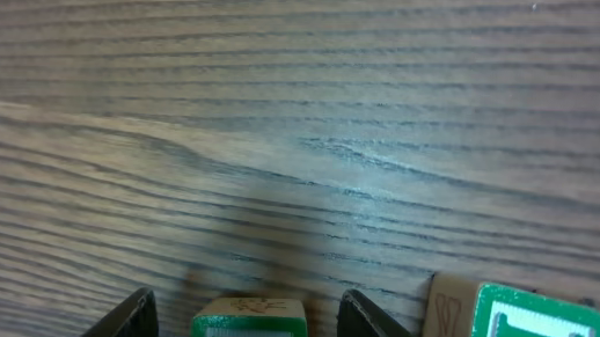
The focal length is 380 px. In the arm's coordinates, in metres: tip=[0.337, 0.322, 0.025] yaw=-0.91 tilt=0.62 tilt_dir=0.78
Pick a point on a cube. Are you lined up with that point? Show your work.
Cube: pixel (250, 334)
Spot straight below the gripper: (245, 310)
Offset right in the image ≈ 0.001 m
Offset up in the image ≈ -0.005 m
Image right, in the arm's axes = (cos(yaw), sin(yaw)) = (cos(-0.91), sin(-0.91)) = (0.614, -0.790)
Image up, in the arm's axes = (-sin(yaw), cos(yaw)) = (0.790, 0.614)
Move = offset right × image right + offset up × image up = 0.001 × (0.614, -0.790) + (-0.005) × (0.790, 0.614) = (-0.003, -0.004) m
Goal = tip + move = (0.337, 0.322) + (-0.003, -0.004) = (0.334, 0.318) m
Length of the move = √((-0.003)² + (-0.004)²) = 0.005 m
Lined up (within 0.02 m)? 0.005 < 0.02, so yes
